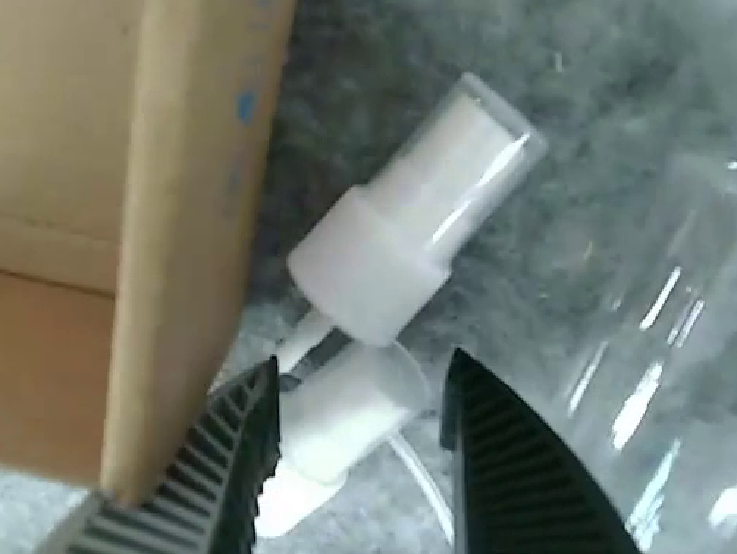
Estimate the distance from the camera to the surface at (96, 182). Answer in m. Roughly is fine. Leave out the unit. 0.13
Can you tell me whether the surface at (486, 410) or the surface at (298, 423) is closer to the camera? surface at (486, 410)
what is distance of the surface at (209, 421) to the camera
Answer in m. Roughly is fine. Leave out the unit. 0.11
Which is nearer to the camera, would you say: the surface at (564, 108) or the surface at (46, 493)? surface at (564, 108)
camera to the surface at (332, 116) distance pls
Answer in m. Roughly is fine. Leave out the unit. 0.12
